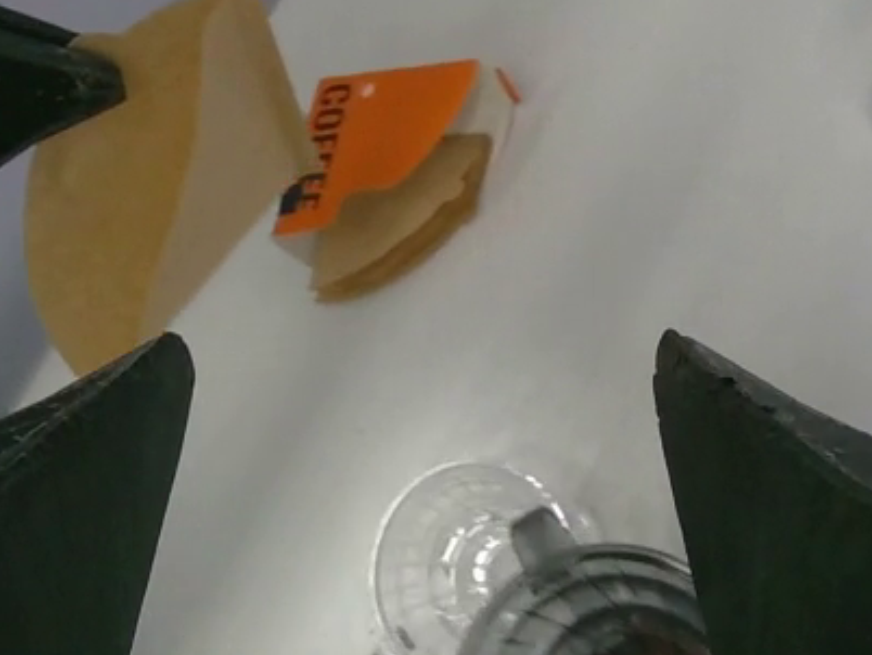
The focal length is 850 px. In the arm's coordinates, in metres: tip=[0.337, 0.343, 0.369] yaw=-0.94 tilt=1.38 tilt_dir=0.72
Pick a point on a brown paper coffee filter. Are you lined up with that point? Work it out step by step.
Brown paper coffee filter: at (144, 194)
Going straight down, the gripper lands at: (711, 571)
Error right in the picture ≈ -0.090 m
Error up in the picture ≈ 0.063 m
Picture right, in the arm's axes = (cos(yaw), sin(yaw)) = (cos(-0.94), sin(-0.94)) = (0.590, -0.808)
Picture up, in the arm's axes = (-sin(yaw), cos(yaw)) = (0.808, 0.590)
Move = error right × picture right + error up × picture up = -0.090 × (0.590, -0.808) + 0.063 × (0.808, 0.590) = (-0.002, 0.110) m
Target = tip + move = (0.337, 0.343) + (-0.002, 0.110) = (0.335, 0.453) m
Distance to move = √((-0.002)² + 0.110²) = 0.110 m
Lined up (within 0.02 m)? 0.110 ≥ 0.02, so no
